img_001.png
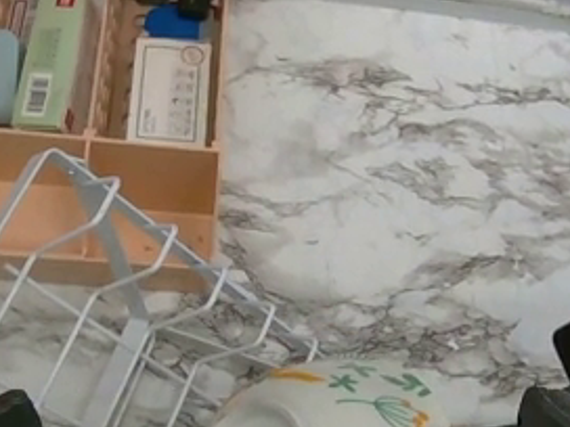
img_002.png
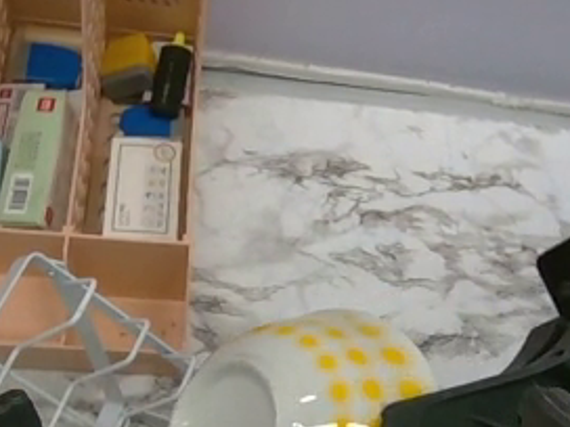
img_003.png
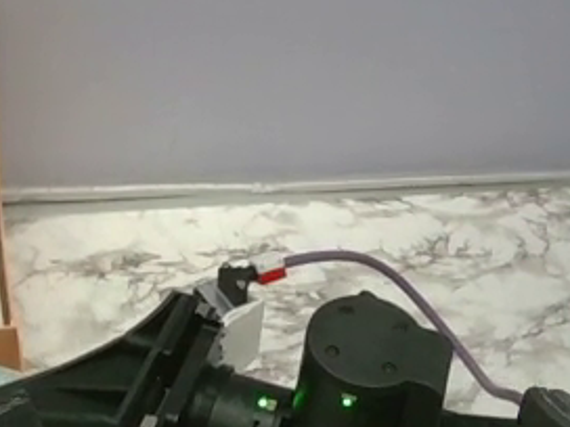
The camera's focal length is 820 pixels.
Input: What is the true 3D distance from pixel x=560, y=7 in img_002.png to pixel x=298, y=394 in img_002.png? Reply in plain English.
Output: It's about 559 millimeters.
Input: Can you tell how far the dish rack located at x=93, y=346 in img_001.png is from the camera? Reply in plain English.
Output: The dish rack located at x=93, y=346 in img_001.png sits about 547 millimeters away.
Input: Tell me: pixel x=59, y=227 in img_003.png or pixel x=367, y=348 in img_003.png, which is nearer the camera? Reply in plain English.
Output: I'd say pixel x=367, y=348 in img_003.png.
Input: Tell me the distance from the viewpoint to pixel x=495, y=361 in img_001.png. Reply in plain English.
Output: About 581 millimeters.
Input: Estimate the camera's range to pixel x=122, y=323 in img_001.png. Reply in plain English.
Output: Around 558 millimeters.
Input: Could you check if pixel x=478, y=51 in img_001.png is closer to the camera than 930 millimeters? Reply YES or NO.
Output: YES
